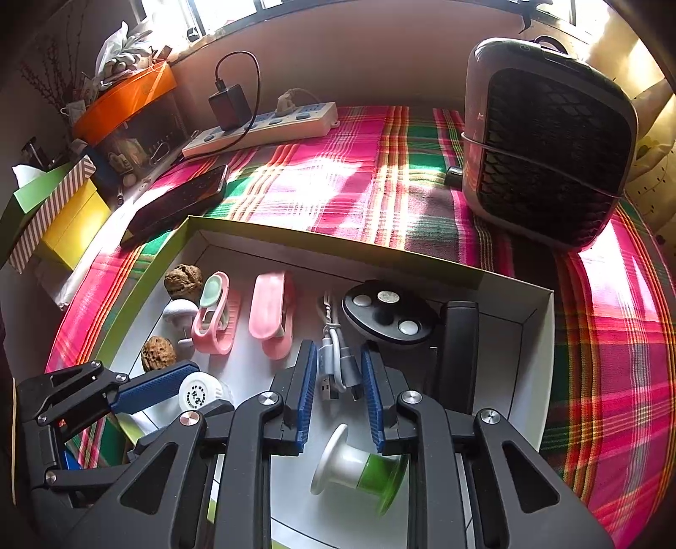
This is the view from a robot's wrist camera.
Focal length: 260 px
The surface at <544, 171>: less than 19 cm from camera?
Yes

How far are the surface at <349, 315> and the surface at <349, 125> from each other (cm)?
Roughly 28.8 cm

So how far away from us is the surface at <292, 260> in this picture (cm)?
Roughly 16.5 cm

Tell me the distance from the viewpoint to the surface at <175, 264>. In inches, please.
Roughly 6.9 in

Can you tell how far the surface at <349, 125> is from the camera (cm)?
Roughly 30.0 cm

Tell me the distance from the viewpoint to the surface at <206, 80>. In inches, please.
Roughly 14.7 in

